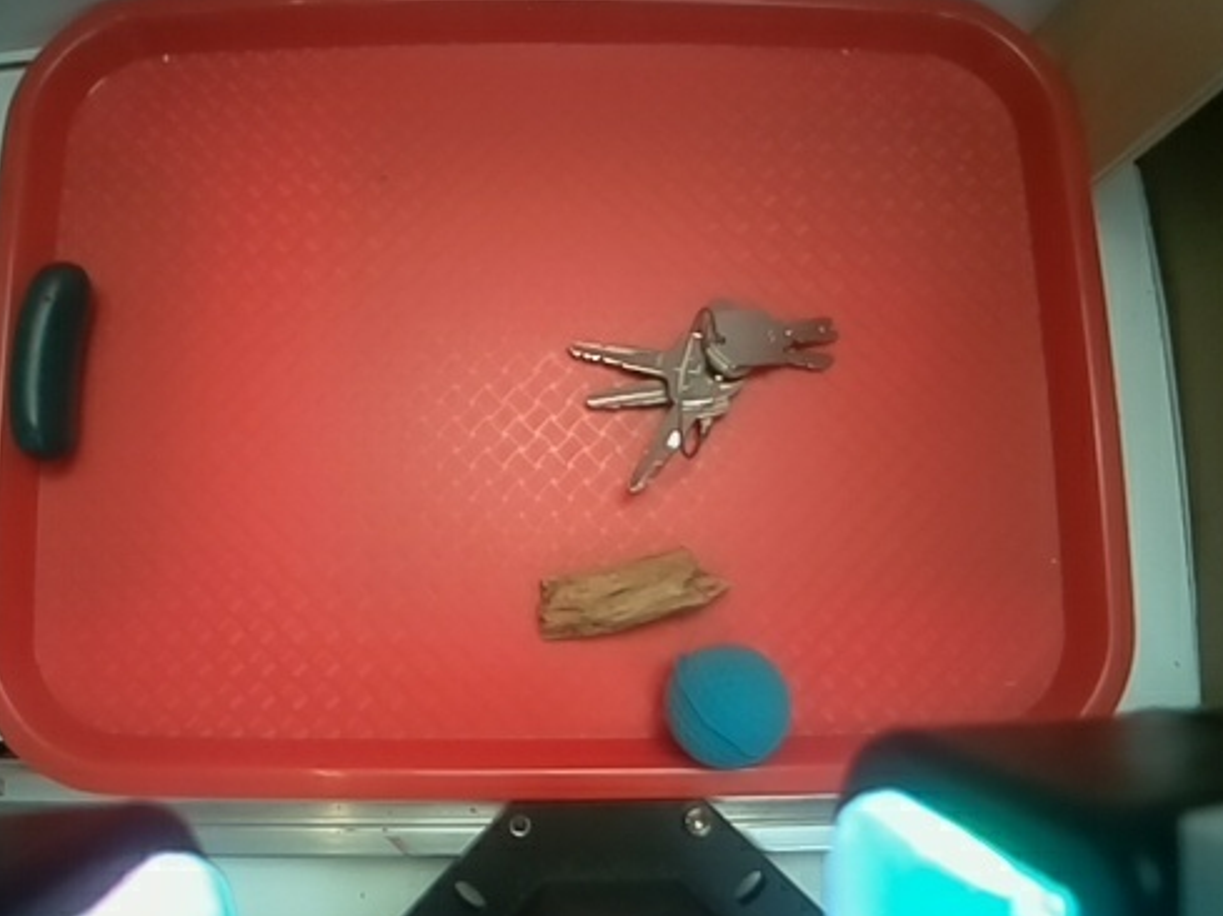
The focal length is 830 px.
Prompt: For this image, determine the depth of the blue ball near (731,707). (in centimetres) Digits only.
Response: 26.1

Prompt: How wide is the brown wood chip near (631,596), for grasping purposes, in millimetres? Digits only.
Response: 23

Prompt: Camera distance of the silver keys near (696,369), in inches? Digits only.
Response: 11.8

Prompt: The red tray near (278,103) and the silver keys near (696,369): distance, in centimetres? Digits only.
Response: 18.9

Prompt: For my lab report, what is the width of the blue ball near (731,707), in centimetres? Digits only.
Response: 4.0

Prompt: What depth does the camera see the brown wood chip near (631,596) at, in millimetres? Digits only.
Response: 288

